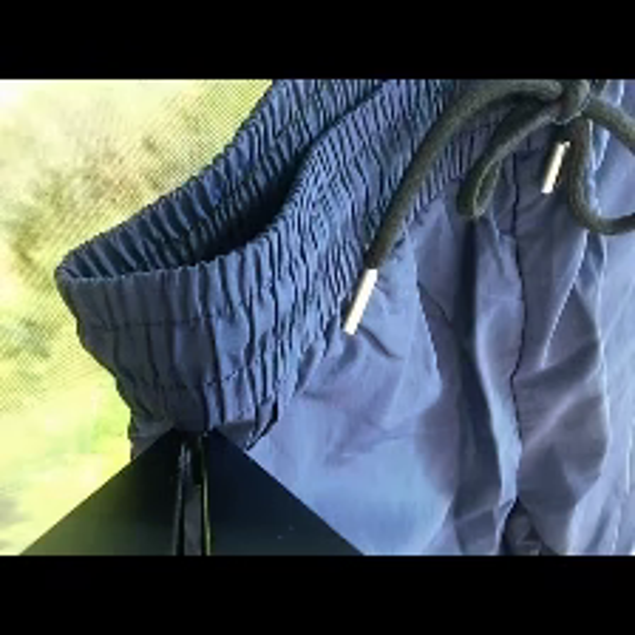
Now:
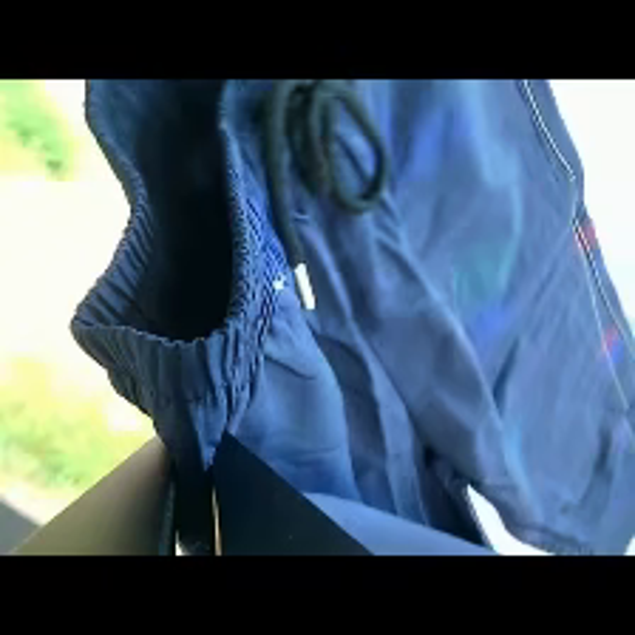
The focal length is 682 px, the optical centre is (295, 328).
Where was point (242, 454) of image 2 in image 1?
on the gripper
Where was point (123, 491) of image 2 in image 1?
on the gripper
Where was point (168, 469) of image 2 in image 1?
on the gripper
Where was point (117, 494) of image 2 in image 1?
on the gripper
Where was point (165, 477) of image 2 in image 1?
on the gripper
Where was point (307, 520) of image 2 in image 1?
on the gripper
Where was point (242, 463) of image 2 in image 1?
on the gripper
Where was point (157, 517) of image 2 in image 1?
on the gripper
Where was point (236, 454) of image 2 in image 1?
on the gripper
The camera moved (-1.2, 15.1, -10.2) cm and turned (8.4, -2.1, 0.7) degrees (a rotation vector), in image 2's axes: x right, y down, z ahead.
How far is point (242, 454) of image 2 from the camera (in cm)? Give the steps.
In image 1: it moves with the camera, so can't triangulate
Depth: about 14.0 cm
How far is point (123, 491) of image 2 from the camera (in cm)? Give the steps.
In image 1: it moves with the camera, so can't triangulate
Depth: about 12.1 cm
